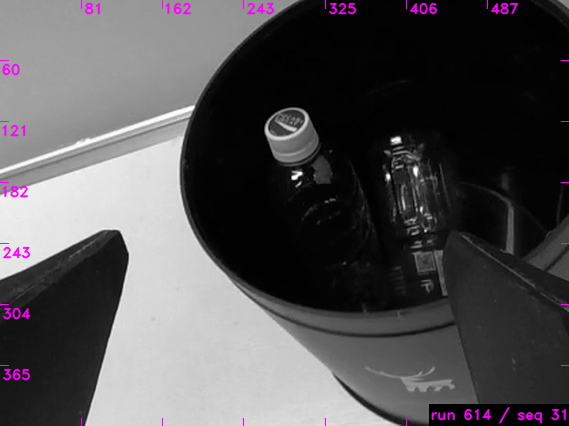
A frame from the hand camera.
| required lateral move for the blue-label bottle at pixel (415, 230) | Right. |
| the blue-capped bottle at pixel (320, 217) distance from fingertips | 21.3 cm. |
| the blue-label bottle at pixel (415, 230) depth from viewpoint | 40.8 cm. |
